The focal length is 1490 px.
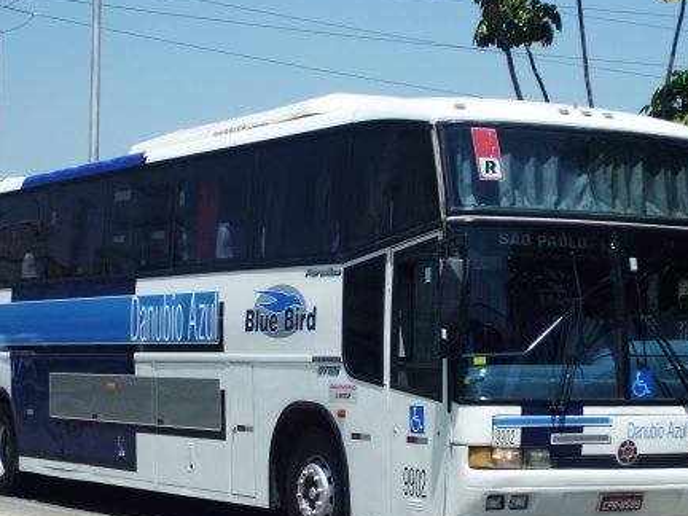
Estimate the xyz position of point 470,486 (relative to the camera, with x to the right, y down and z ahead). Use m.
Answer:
(0.91, 1.65, 10.71)

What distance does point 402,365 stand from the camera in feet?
37.7

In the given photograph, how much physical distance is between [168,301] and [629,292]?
5234 mm

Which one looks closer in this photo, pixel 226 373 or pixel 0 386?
pixel 226 373

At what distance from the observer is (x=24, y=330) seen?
17564mm

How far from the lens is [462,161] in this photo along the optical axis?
36.6 ft

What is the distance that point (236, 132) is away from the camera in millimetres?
14234

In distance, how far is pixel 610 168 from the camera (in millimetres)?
11709

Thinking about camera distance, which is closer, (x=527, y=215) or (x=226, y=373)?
(x=527, y=215)

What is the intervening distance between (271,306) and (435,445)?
2745 mm

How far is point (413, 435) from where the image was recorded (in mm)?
11303

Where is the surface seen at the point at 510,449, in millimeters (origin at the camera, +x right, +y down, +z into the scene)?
(1209, 1394, 10781)

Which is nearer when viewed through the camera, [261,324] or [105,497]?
[261,324]

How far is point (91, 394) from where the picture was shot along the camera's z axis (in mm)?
16295

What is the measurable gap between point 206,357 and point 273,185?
1.94 m

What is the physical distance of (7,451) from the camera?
60.3 ft

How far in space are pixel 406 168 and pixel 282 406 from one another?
8.98ft

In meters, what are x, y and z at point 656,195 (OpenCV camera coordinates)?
(2.48, -0.50, 11.80)

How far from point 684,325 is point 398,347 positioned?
7.30 feet

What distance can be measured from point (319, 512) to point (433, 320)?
236 cm

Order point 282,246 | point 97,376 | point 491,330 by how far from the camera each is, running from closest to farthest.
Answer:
point 491,330 → point 282,246 → point 97,376

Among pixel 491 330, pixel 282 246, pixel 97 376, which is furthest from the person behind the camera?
pixel 97 376

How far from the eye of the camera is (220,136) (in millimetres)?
14524
